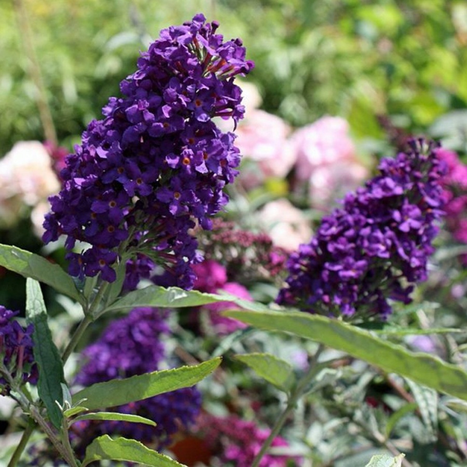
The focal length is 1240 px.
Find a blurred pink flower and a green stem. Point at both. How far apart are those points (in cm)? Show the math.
Blurred pink flower: pixel (261, 142), depth ≈ 104.5 cm
Green stem: pixel (76, 337), depth ≈ 49.1 cm
Difference across the image ≈ 14.6 cm
Depth difference = 104.5 - 49.1 = 55.4 cm
Straight-line distance = sqrt(difference across the image^2 + depth difference^2) = sqrt(14.6^2 + 55.4^2) = 57.3 cm
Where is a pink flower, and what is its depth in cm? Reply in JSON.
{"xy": [327, 161], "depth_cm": 107.9}
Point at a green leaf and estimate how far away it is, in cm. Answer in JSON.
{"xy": [44, 353], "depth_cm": 48.6}
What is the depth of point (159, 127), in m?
0.46
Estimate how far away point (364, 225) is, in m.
0.56
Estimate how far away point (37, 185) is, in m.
0.94
